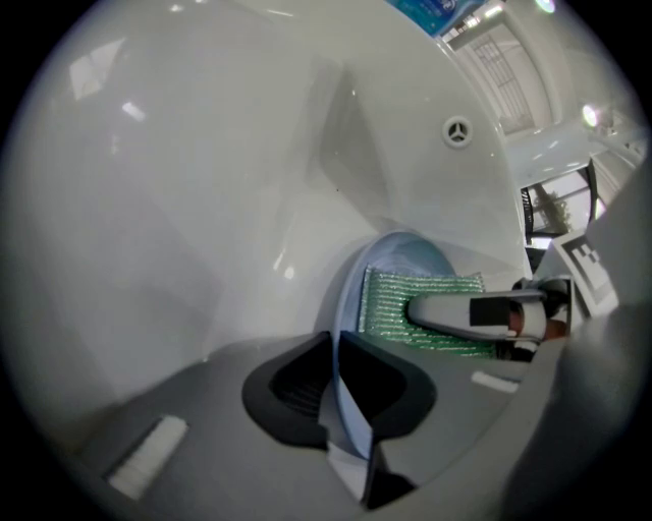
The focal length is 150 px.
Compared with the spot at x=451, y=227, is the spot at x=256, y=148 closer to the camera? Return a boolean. True
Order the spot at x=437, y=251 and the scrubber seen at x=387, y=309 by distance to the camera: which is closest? I'd say the scrubber seen at x=387, y=309.
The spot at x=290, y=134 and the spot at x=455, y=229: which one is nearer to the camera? The spot at x=290, y=134, it seems.
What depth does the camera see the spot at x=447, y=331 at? Looks like 0.109 m.
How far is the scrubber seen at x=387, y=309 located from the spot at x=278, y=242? Around 0.106 m.
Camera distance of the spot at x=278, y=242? 0.098 m from the camera.
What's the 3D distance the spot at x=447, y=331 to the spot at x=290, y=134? The distance is about 0.202 m.
